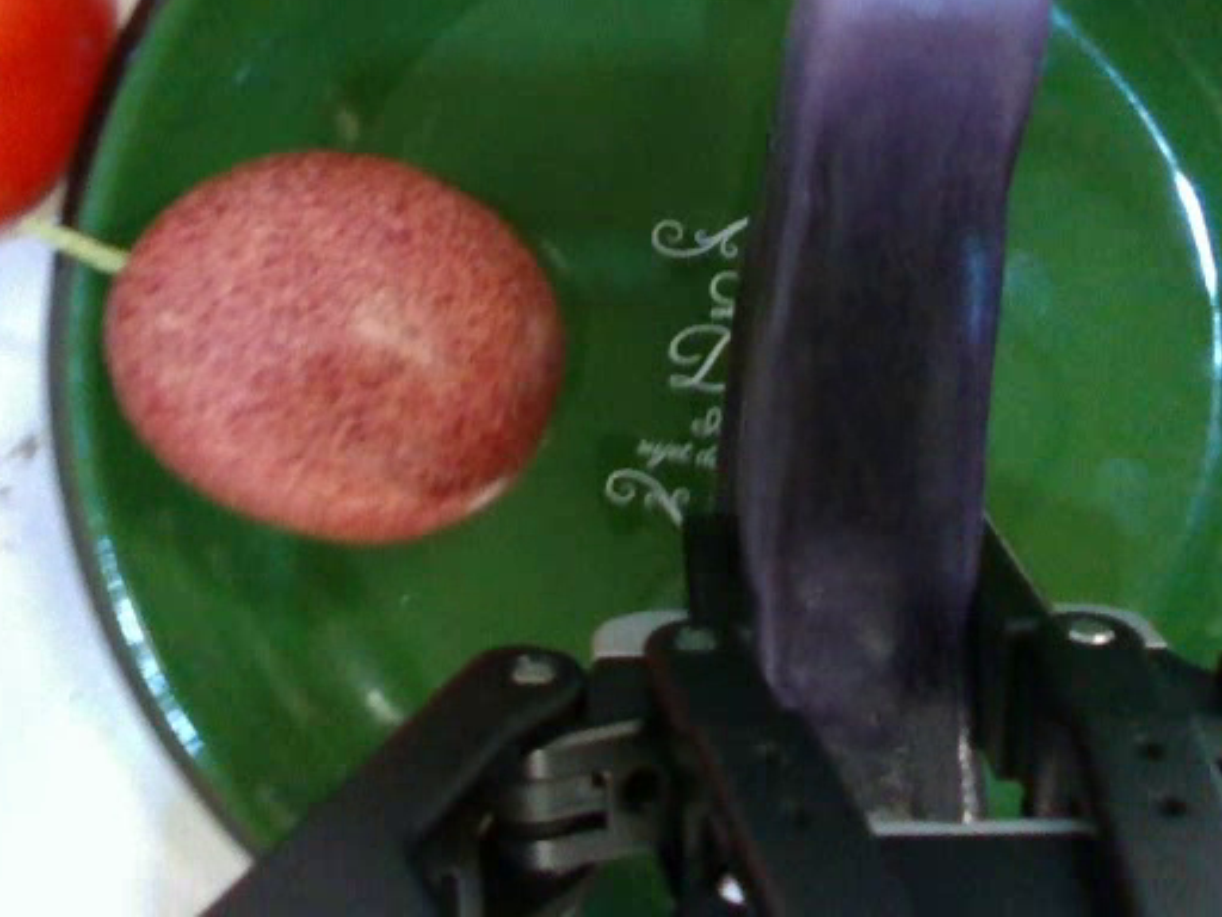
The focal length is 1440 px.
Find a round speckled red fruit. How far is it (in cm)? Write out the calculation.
Location: (332, 342)
Endpoints: (134, 243), (535, 444)
Span in pixels = √((535 - 134)² + (444 - 243)²) = 449 px
Physical span ≈ 6.5 cm
Depth = focal length × physical span / span in pixels = 1440 × 6.5 / 449 = 20.8 cm
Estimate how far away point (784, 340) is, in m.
0.164
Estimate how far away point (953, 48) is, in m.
0.158
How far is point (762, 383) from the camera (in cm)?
16.6
